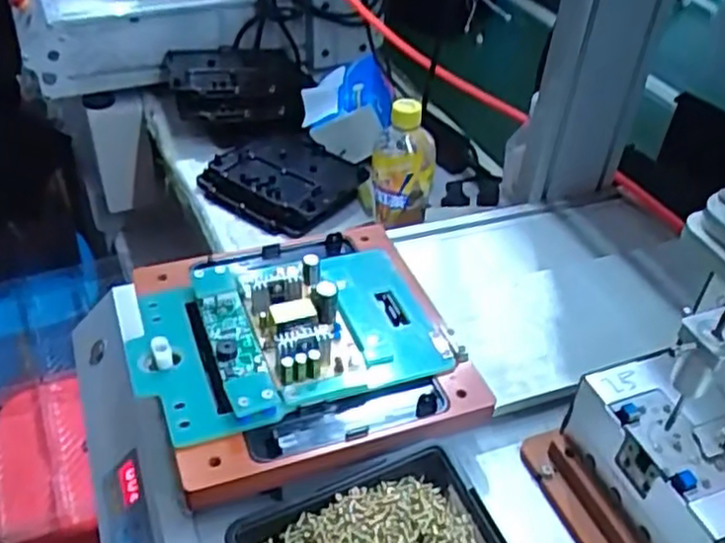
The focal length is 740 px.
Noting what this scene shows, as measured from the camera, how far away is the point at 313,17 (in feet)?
3.722

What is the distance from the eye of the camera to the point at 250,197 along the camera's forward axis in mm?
948

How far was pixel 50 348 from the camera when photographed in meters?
1.201

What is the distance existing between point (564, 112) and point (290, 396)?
0.389 meters

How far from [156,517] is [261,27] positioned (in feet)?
2.693

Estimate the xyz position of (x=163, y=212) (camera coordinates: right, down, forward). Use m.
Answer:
(-0.351, -0.103, 1.311)

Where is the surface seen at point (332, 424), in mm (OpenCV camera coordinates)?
(-19, 94, 458)

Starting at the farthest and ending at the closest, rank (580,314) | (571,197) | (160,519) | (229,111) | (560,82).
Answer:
(229,111) → (571,197) → (560,82) → (580,314) → (160,519)

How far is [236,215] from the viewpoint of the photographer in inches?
37.47

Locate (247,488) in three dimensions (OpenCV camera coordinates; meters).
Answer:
(-0.066, 0.125, 0.430)

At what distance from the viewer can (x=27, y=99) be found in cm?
145.4

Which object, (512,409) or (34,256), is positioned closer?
(512,409)

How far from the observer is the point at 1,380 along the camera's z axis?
1.188m

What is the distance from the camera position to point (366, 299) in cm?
53.5

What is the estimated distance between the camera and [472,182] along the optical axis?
977 mm

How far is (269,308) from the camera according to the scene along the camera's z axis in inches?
19.53

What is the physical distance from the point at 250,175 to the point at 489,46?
0.687 metres

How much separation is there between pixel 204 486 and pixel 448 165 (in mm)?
694

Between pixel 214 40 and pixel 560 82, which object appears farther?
pixel 214 40

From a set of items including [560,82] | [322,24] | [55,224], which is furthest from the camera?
[55,224]

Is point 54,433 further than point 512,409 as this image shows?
Yes

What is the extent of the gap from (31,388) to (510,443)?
81.8 cm

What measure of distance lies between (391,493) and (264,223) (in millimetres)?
575
